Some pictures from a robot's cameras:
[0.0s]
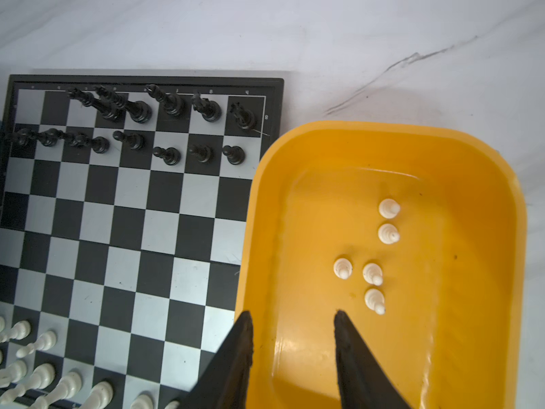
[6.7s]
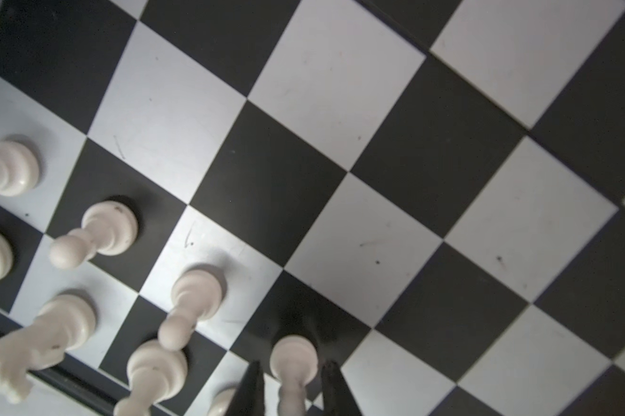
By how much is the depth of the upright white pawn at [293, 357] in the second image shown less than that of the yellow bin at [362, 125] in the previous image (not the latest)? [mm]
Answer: 44 millimeters
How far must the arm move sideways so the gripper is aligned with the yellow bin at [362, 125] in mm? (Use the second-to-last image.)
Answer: 48 millimeters right
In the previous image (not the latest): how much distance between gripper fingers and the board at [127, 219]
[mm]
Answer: roughly 203 millimeters
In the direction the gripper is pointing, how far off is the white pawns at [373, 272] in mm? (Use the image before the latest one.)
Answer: roughly 77 millimeters
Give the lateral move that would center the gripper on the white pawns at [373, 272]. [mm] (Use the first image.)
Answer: 69 millimeters right
